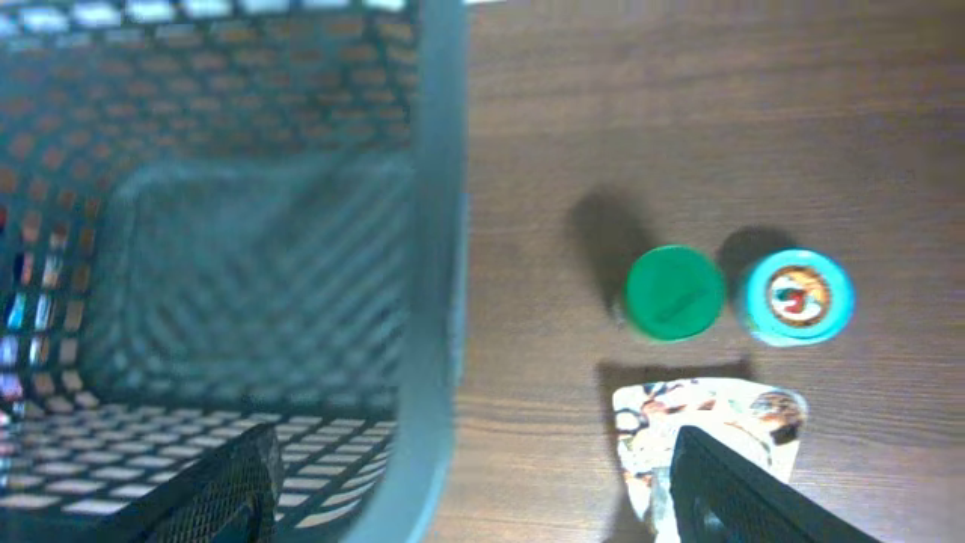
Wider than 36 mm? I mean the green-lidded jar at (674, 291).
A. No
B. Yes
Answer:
B
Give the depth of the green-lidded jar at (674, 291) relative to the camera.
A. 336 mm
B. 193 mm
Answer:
A
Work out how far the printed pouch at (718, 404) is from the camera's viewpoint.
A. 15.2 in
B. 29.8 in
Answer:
A
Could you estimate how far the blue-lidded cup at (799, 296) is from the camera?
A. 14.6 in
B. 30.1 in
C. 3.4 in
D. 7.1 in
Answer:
A
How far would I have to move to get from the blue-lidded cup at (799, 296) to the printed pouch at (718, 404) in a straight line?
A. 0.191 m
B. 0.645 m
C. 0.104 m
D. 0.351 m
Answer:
C
